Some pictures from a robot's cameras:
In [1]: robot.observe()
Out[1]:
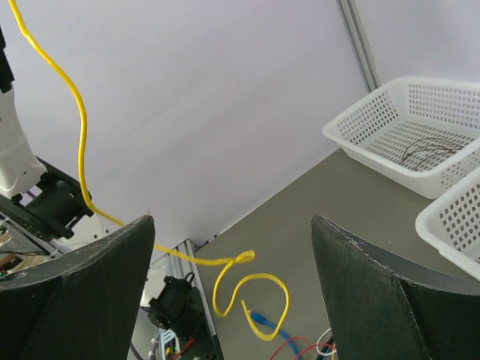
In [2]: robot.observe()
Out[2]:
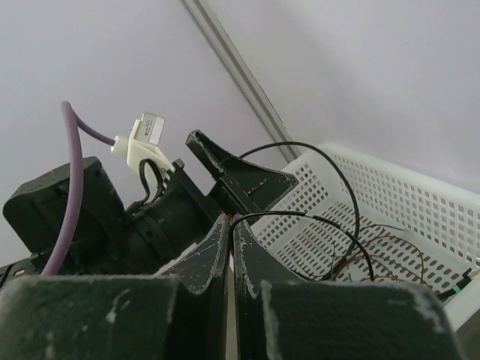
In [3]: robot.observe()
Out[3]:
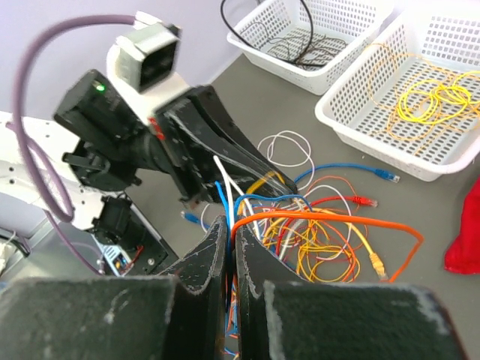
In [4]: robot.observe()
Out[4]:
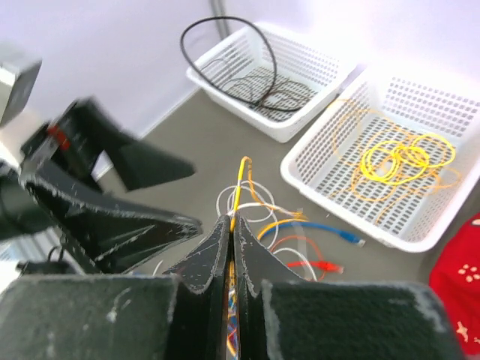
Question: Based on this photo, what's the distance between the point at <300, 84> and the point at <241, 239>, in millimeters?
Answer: roughly 734 millimetres

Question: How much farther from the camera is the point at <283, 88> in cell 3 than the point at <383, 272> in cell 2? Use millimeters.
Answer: 363 millimetres

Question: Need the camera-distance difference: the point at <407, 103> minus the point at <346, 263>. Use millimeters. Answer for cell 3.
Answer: roughly 108 millimetres

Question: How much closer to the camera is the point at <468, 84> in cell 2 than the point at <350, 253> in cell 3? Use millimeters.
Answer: 251 millimetres

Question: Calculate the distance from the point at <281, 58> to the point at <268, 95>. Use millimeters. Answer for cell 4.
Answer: roughly 117 millimetres

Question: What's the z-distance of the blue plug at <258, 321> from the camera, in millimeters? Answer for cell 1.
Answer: roughly 556 millimetres

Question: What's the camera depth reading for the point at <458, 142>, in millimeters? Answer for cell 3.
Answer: roughly 528 millimetres

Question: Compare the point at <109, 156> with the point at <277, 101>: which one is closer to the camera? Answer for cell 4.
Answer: the point at <109, 156>

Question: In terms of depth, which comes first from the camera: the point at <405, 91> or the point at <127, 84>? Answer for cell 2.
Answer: the point at <405, 91>

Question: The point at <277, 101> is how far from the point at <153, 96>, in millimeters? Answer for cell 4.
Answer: roughly 354 millimetres

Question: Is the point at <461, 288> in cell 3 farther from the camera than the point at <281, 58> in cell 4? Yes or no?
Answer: no

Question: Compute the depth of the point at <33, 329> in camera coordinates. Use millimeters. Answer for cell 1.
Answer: roughly 60 millimetres

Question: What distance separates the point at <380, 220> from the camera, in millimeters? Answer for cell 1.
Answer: roughly 590 millimetres

